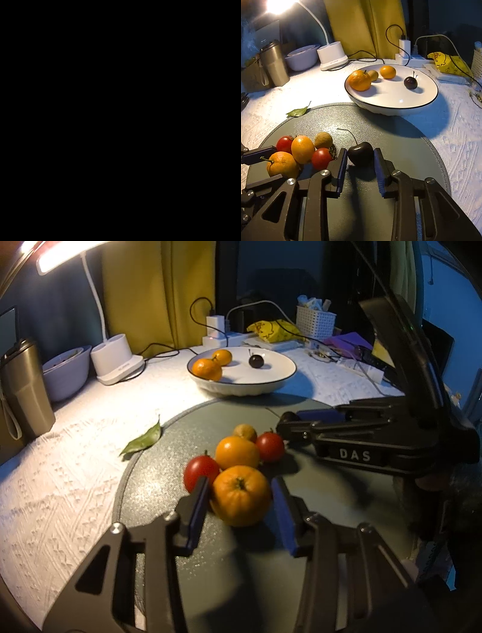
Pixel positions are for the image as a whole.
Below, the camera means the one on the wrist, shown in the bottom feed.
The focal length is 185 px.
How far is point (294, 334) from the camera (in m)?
0.39
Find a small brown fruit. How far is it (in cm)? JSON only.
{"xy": [245, 432], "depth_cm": 17.1}
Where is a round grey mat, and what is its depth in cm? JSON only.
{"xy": [169, 437], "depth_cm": 19.2}
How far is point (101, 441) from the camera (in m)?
0.18
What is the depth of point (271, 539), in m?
0.12
